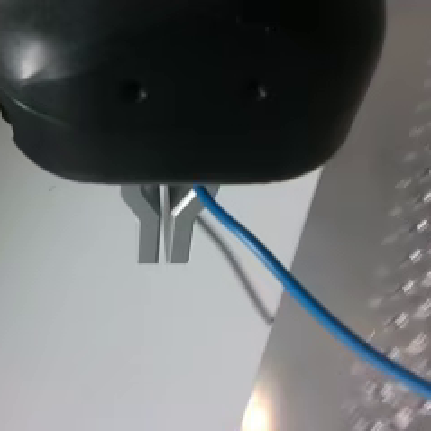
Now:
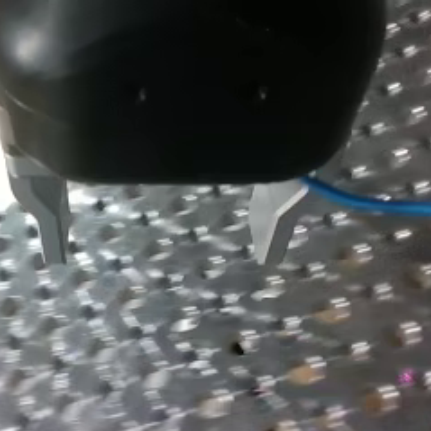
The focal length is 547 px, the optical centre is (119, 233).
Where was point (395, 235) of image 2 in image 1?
out of view
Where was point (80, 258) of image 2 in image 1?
out of view
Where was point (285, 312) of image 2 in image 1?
out of view
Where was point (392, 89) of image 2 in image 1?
out of view
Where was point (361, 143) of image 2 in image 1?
out of view
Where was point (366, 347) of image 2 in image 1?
out of view
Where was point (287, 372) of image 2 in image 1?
out of view
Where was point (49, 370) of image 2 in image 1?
out of view
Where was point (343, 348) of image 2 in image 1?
out of view
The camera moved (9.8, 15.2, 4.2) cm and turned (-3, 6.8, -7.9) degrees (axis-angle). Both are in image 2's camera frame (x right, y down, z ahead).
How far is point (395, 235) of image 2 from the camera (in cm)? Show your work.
Same point in image 1: out of view, so can't triangulate
Estimated depth ≈ 17.5 cm
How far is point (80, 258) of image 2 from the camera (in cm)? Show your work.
Same point in image 1: out of view, so can't triangulate
Estimated depth ≈ 20.2 cm
